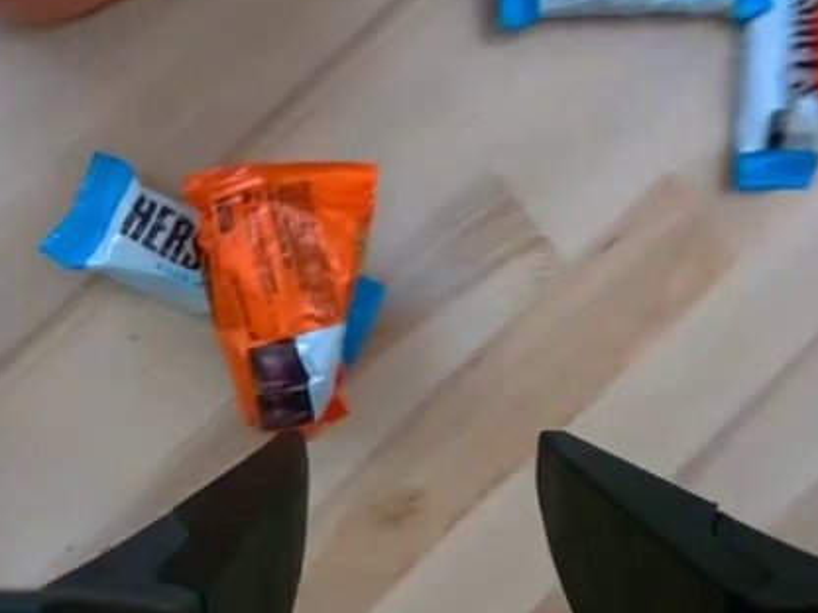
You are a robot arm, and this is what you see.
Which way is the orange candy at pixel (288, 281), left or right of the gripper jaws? Left
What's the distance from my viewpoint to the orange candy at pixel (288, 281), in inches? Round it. 7 inches
